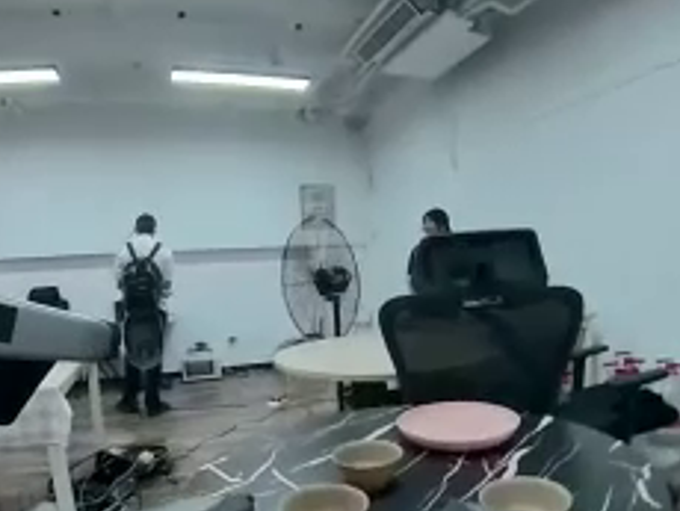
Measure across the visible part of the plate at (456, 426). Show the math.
Real span ≈ 24.4 cm
Edge pixels: (397, 428), (518, 428)
Span in the image = 518 - 397 = 121 px
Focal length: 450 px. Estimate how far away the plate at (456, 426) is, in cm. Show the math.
Distance from the camera = focal length * real span / span in the image = 450 * 24.4 / 121 = 90.7 cm
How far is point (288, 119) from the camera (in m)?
5.169
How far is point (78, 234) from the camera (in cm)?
440.3
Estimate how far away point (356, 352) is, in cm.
184.6
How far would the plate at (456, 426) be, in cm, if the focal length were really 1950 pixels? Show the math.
Distance from the camera = focal length * real span / span in the image = 1950 * 24.4 / 121 = 393.2 cm
